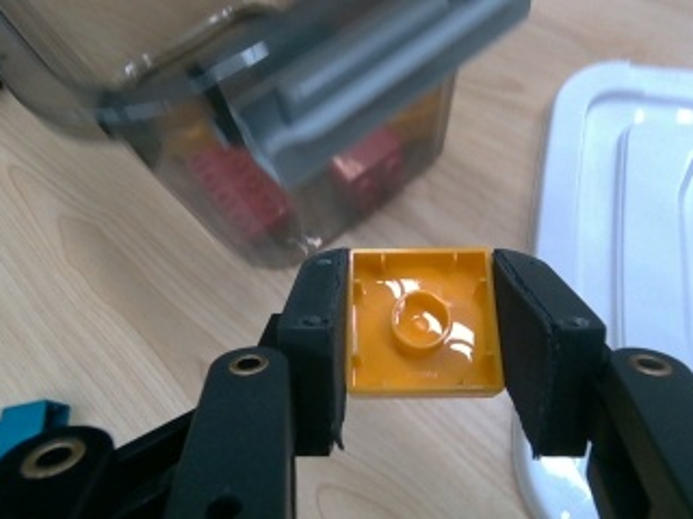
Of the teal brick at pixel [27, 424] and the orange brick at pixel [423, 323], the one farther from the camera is the teal brick.
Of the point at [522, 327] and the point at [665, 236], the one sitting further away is the point at [665, 236].
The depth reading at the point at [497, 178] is 23.5 centimetres.
